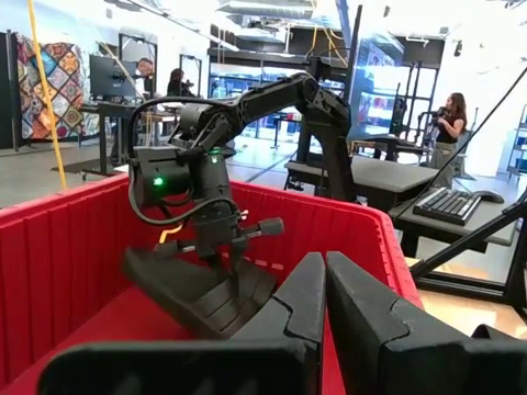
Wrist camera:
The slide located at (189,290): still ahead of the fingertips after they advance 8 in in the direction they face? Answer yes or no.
yes
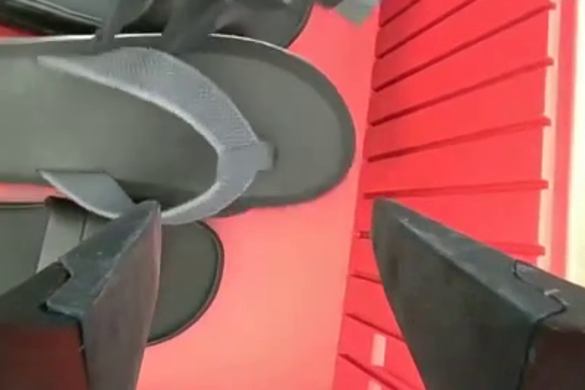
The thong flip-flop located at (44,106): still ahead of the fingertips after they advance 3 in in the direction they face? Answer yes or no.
yes
